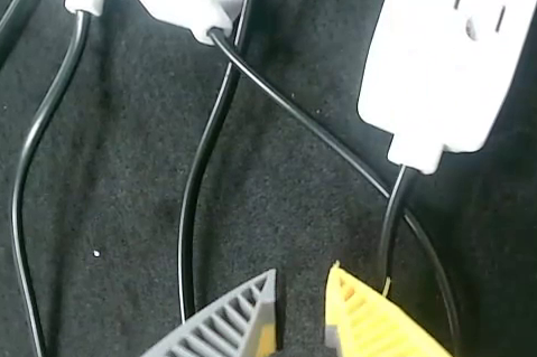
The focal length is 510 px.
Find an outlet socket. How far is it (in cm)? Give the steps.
Location: (453, 45)
Opposite edges: (376, 25), (514, 69)
Apparent span = sqrt((514 - 376)**2 + (69 - 25)**2) = 145 px
Actual span ~ 3.4 cm
Distance from the camera = focal length * actual span / apparent span = 510 * 3.4 / 145 = 12.0 cm
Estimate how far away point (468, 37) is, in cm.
11.7
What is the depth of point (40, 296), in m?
0.18
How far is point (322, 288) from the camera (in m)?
0.15
